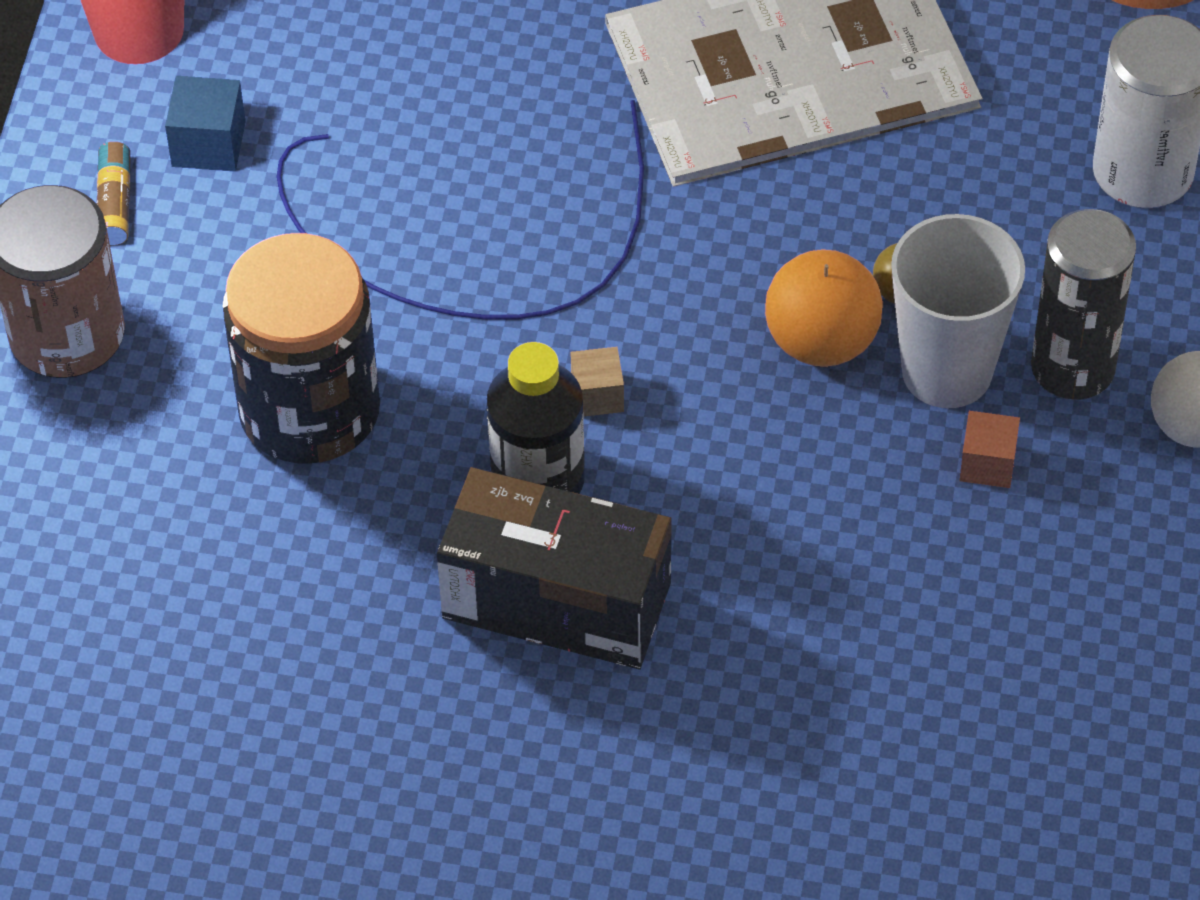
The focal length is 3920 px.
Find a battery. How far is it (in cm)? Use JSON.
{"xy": [114, 189], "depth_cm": 253.0}
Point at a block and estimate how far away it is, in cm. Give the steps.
Pixel: (989, 449)
Edge pixels: (984, 484), (994, 414)
Size in the image = √((994 - 984)² + (484 - 414)²) = 71 px
Actual size ≈ 4.4 cm
Depth = focal length × actual size / size in the image = 3920 × 4.4 / 71 = 242.9 cm
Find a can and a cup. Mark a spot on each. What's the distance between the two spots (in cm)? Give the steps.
Can: pixel (58, 282), depth ≈ 238.6 cm
Cup: pixel (954, 305), depth ≈ 245.6 cm
Offset in the image plane ≈ 55.2 cm
Depth offset = 245.6 - 238.6 = 7.0 cm
Total distance = √(offset in the image plane² + depth offset²) = √(55.2² + 7.0²) = 55.6 cm
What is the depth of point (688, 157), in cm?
255.3
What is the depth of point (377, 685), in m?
2.341
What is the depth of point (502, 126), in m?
2.582
